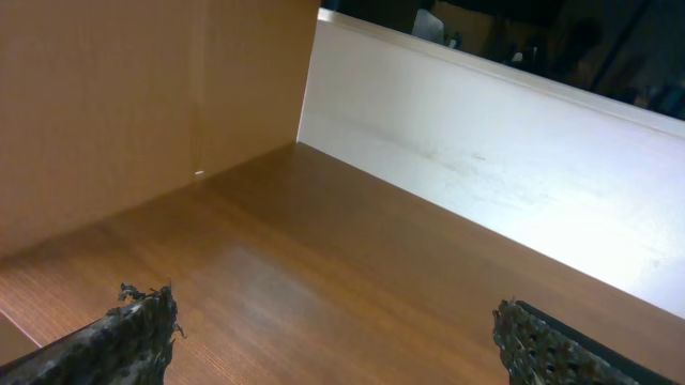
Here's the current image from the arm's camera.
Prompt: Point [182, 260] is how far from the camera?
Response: about 56.0 centimeters

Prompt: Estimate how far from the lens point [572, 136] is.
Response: about 77.2 centimeters

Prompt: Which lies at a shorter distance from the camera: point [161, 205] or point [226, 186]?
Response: point [161, 205]

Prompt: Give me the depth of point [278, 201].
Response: about 78.1 centimeters

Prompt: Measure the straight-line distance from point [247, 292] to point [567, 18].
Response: about 93.1 centimeters

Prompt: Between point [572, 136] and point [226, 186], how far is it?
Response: about 78.1 centimeters

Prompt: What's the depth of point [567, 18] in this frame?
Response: about 81.8 centimeters

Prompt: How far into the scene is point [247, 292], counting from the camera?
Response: about 54.0 centimeters

